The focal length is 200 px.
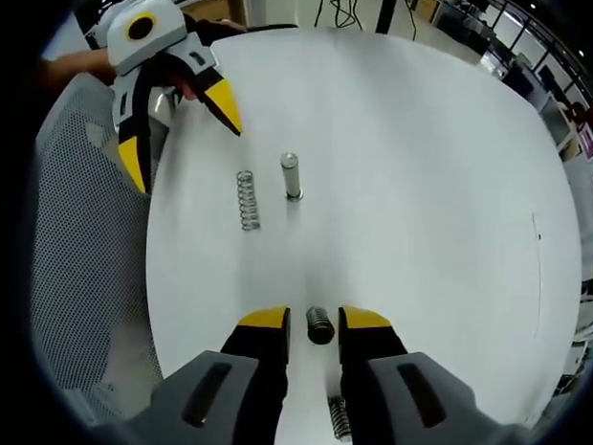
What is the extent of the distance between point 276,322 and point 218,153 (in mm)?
181

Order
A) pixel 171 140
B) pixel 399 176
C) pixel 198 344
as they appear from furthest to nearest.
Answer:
pixel 171 140 > pixel 399 176 > pixel 198 344

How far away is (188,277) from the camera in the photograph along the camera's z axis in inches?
6.55

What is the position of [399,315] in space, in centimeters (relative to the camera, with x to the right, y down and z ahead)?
(8.9, 8.1, 14.7)

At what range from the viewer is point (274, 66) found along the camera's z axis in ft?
0.794

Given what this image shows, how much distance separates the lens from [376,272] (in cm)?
15.9

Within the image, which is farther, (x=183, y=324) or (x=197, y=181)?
(x=197, y=181)

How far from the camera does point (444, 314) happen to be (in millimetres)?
142

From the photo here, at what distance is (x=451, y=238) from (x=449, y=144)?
131mm

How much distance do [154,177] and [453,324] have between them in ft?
1.236

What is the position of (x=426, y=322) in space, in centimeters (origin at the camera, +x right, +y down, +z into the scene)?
(11.8, 9.3, 14.2)

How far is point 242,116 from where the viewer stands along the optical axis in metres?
0.214

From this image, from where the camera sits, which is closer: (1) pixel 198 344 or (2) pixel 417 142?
(1) pixel 198 344

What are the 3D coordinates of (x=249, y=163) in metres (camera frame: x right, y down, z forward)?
(-0.048, -0.059, 0.194)

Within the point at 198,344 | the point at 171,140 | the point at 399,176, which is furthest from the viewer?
the point at 171,140

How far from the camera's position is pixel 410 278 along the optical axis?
0.508 ft

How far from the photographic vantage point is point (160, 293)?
0.540ft

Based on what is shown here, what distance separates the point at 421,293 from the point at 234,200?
193 millimetres

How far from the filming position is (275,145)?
19.7cm

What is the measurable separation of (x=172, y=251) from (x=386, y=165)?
23.4 cm

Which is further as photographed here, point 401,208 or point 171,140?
point 171,140

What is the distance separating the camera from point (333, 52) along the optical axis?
252 mm

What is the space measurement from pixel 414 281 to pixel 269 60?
1.188 feet
